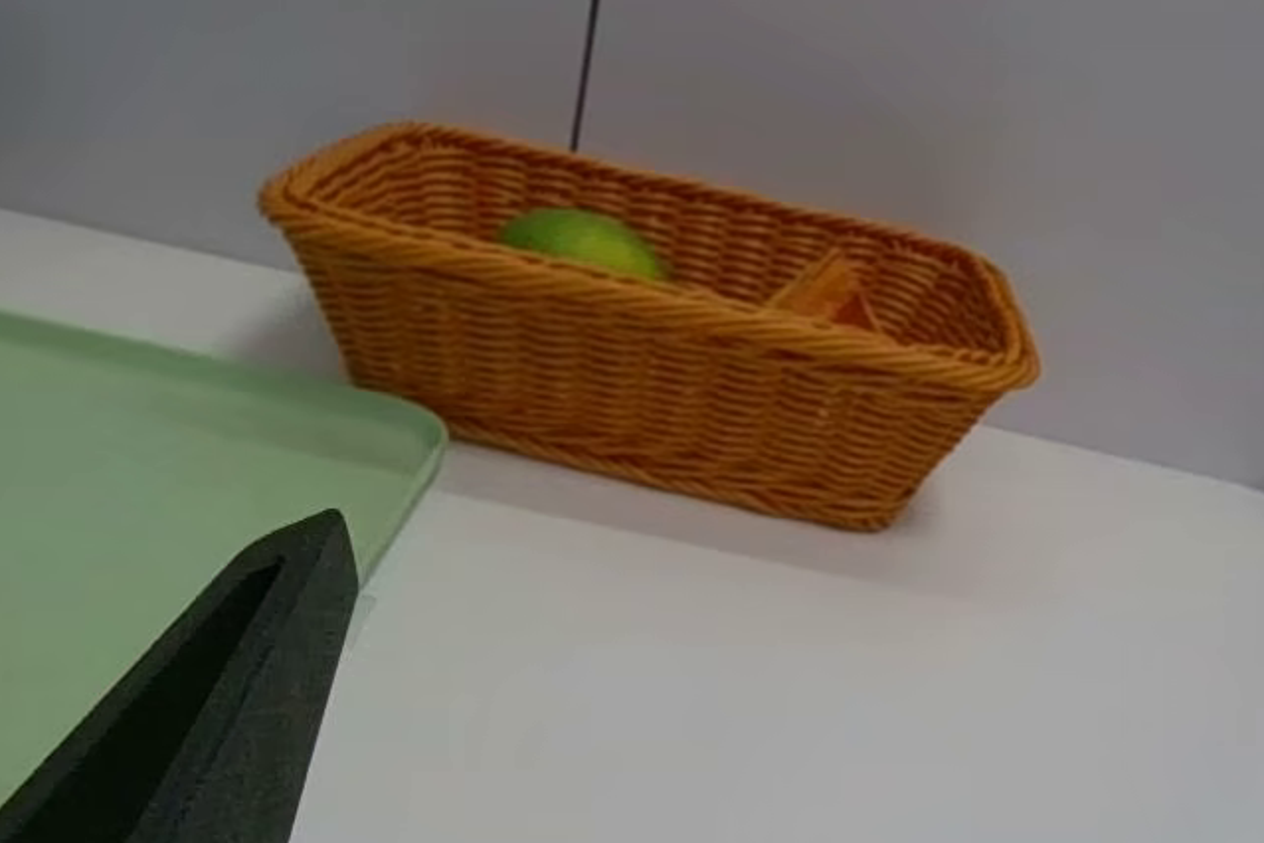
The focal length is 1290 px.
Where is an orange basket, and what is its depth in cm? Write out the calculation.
Pixel: (651, 382)
Endpoints: (292, 245), (988, 407)
Apparent size = √((988 − 292)² + (407 − 245)²) = 715 px
Physical size ≈ 25.4 cm
Depth = focal length × physical size / apparent size = 1290 × 25.4 / 715 = 45.8 cm
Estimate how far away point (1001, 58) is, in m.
0.584
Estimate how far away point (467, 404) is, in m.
0.501
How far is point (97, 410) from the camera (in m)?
0.465
